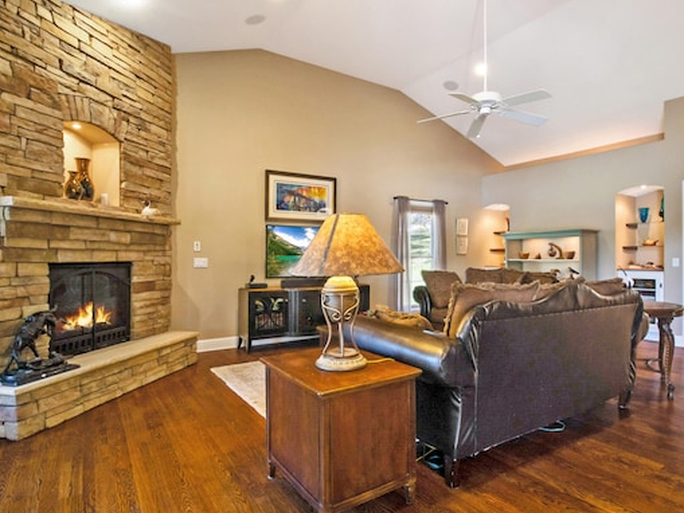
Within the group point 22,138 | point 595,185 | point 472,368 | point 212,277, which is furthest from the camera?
point 595,185

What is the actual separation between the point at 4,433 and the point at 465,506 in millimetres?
3045

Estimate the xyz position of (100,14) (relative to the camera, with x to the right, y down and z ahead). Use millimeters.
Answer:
(-2263, -2278, 4143)

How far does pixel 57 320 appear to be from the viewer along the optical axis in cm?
372

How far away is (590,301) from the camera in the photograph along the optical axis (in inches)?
109

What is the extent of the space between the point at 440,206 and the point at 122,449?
251 inches

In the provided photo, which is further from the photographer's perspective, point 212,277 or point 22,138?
point 212,277

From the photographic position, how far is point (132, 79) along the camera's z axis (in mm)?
4613

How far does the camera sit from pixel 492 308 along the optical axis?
225 centimetres

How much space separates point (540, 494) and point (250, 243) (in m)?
4.65

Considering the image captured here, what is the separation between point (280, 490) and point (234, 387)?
191 cm

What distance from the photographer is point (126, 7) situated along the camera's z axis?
411 centimetres

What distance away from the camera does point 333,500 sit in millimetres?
1854

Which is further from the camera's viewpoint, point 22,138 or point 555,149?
point 555,149

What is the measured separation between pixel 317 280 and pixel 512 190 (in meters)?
4.45

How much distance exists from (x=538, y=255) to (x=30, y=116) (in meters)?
7.54

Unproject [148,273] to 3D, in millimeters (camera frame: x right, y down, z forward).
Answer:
(-2120, 188, 4772)

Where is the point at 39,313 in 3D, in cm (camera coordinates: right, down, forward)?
(-233, 44, 339)

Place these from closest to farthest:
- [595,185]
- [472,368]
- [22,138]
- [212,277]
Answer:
[472,368], [22,138], [212,277], [595,185]

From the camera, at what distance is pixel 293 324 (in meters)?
5.70

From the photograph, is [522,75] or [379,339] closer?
[379,339]

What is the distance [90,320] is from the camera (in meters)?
4.06

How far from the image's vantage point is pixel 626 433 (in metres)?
2.83
